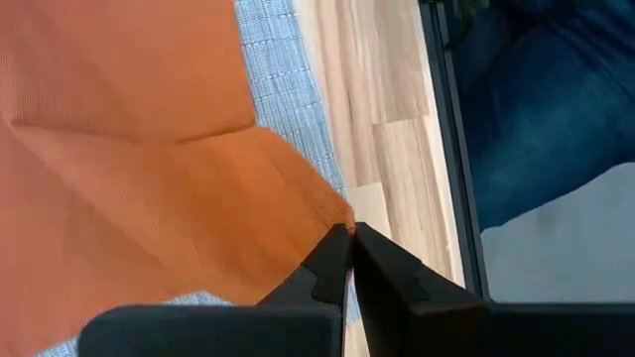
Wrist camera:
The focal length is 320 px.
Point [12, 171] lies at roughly 15 cm from the camera.
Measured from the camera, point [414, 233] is 23 cm away.
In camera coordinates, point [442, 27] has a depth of 23 cm.
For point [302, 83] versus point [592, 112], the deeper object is point [592, 112].
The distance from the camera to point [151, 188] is 17 cm.
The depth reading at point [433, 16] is 22 cm.
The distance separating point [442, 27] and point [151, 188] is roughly 22 cm.
